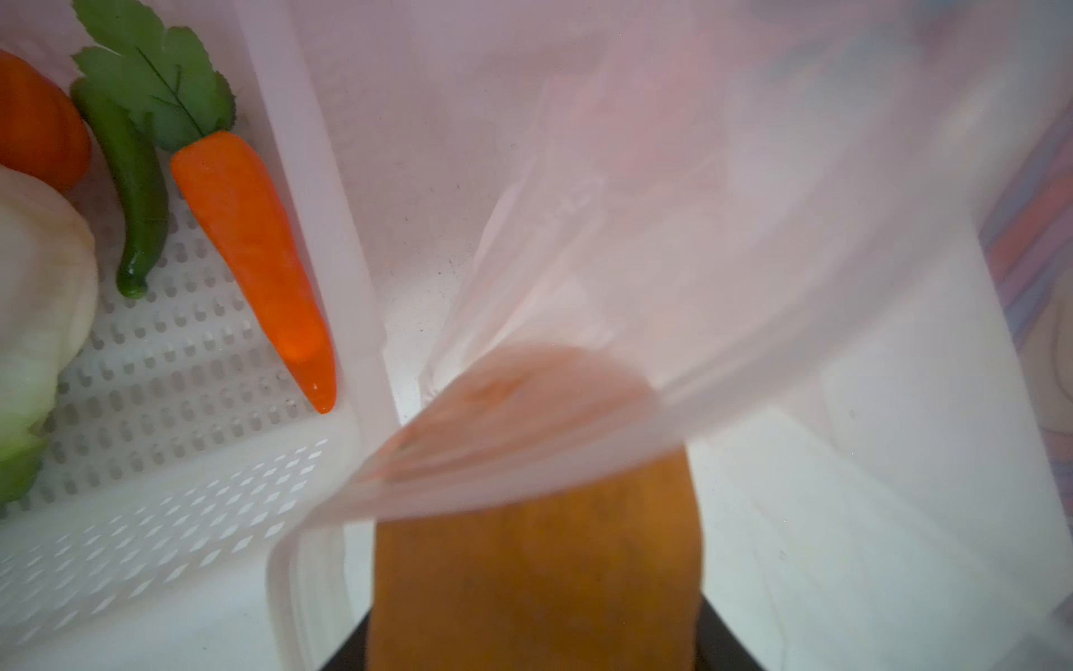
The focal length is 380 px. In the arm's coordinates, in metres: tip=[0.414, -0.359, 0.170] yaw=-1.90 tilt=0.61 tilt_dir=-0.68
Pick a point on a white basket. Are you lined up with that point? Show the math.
White basket: at (191, 457)
Where the gripper would land if it went straight down: (536, 546)
Gap right in the picture ≈ -0.157 m
Gap up in the picture ≈ -0.002 m
Picture right, in the arm's axes = (cos(yaw), sin(yaw)) = (cos(-1.90), sin(-1.90)) = (-0.323, -0.946)
Picture up, in the arm's axes = (-sin(yaw), cos(yaw)) = (0.946, -0.323)
Move = gap right · picture right + gap up · picture up = -0.157 · (-0.323, -0.946) + (-0.002) · (0.946, -0.323) = (0.049, 0.149) m
Goal = tip + move = (0.414, -0.359) + (0.049, 0.149) = (0.463, -0.210) m
Distance to move = √(0.049² + 0.149²) = 0.157 m
Lined up (within 0.02 m)? 0.157 ≥ 0.02, so no
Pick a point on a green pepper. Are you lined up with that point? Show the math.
Green pepper: at (128, 150)
Where the gripper would land if it went straight down: (536, 546)
Gap right in the picture ≈ -0.178 m
Gap up in the picture ≈ 0.145 m
Picture right, in the arm's axes = (cos(yaw), sin(yaw)) = (cos(-1.90), sin(-1.90)) = (-0.323, -0.946)
Picture up, in the arm's axes = (-sin(yaw), cos(yaw)) = (0.946, -0.323)
Move = gap right · picture right + gap up · picture up = -0.178 · (-0.323, -0.946) + 0.145 · (0.946, -0.323) = (0.195, 0.122) m
Goal = tip + move = (0.414, -0.359) + (0.195, 0.122) = (0.609, -0.237) m
Distance to move = √(0.195² + 0.122²) = 0.230 m
Lined up (within 0.02 m)? 0.230 ≥ 0.02, so no
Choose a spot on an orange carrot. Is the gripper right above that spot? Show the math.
Orange carrot: at (218, 169)
Where the gripper would land if it went straight down: (536, 546)
Gap right in the picture ≈ -0.134 m
Gap up in the picture ≈ 0.134 m
Picture right, in the arm's axes = (cos(yaw), sin(yaw)) = (cos(-1.90), sin(-1.90)) = (-0.323, -0.946)
Picture up, in the arm's axes = (-sin(yaw), cos(yaw)) = (0.946, -0.323)
Move = gap right · picture right + gap up · picture up = -0.134 · (-0.323, -0.946) + 0.134 · (0.946, -0.323) = (0.170, 0.083) m
Goal = tip + move = (0.414, -0.359) + (0.170, 0.083) = (0.584, -0.276) m
Distance to move = √(0.170² + 0.083²) = 0.189 m
Lined up (within 0.02 m)? 0.189 ≥ 0.02, so no
